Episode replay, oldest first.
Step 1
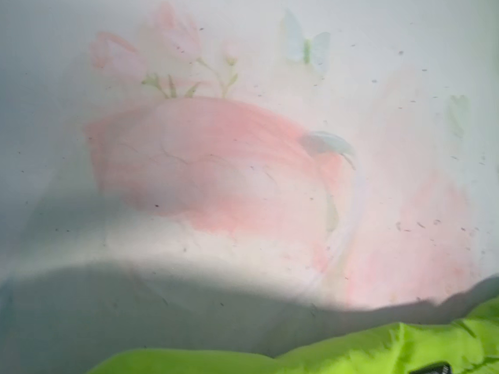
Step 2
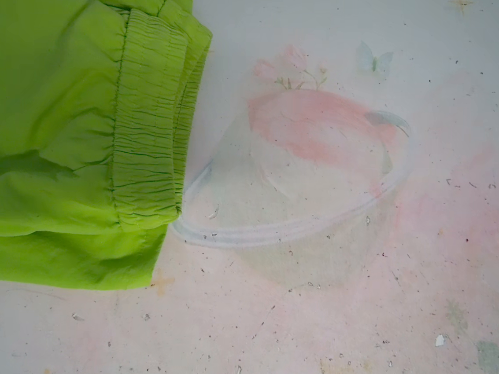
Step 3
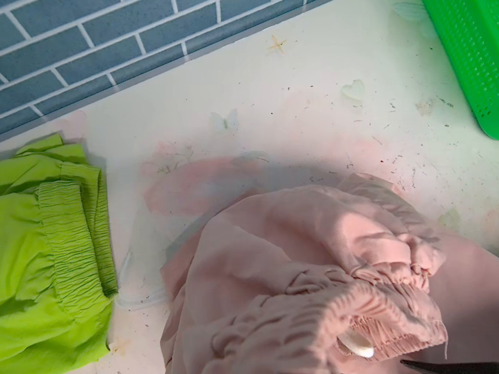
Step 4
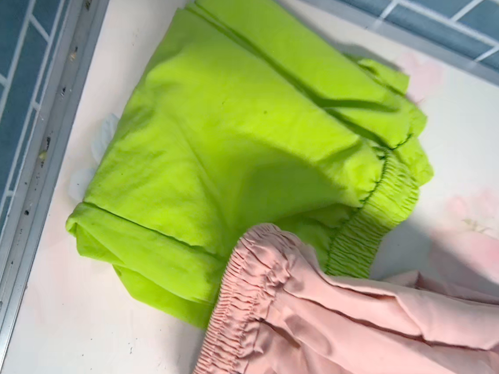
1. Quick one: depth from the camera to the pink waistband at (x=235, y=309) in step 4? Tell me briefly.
It's about 8.5 in away.
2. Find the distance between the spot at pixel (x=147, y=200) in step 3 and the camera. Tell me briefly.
I'd say 16.0 in.
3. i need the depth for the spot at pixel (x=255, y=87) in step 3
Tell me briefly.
The depth is 18.7 in.
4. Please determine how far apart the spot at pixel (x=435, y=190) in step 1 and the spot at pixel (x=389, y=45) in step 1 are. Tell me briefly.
My estimate is 5.2 in.
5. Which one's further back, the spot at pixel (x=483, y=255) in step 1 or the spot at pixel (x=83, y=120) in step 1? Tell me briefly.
That's the spot at pixel (x=483, y=255) in step 1.
